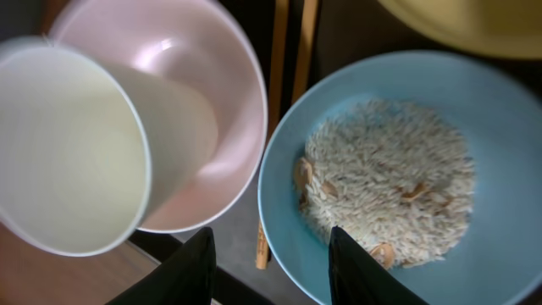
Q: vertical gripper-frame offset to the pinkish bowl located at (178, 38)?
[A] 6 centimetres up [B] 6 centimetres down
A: A
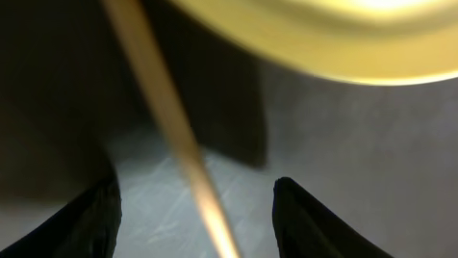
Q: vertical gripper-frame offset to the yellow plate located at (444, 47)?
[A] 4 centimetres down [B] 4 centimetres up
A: B
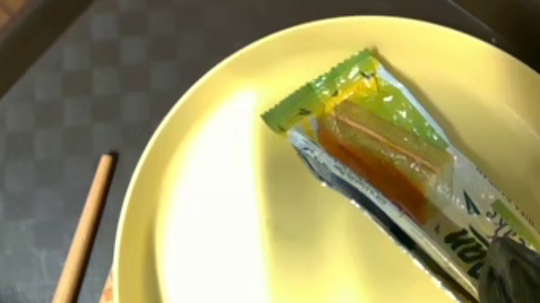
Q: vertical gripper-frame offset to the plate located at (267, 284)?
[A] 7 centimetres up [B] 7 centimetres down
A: B
